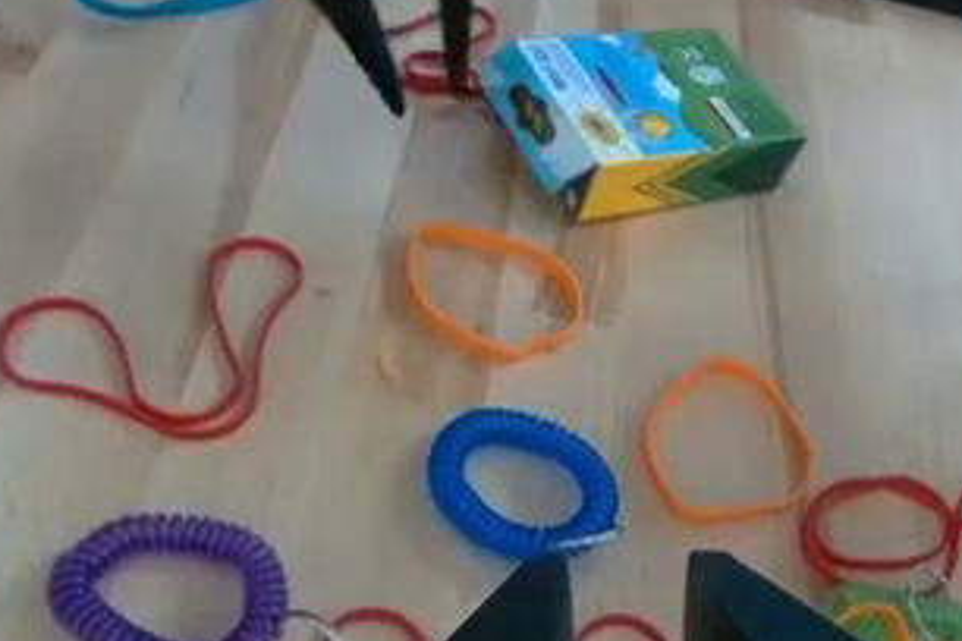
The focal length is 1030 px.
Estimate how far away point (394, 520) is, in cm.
28.3
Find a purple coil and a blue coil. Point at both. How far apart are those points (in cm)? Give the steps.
Purple coil: pixel (149, 535), depth ≈ 25.9 cm
Blue coil: pixel (510, 428), depth ≈ 30.3 cm
Difference in the image plane ≈ 9.4 cm
Depth difference = 30.3 - 25.9 = 4.4 cm
Distance = √(difference in the image plane² + depth difference²) = √(9.4² + 4.4²) = 10.4 cm
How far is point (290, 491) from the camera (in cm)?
28.1
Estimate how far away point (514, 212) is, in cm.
37.2
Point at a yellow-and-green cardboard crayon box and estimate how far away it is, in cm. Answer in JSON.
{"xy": [642, 117], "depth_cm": 37.4}
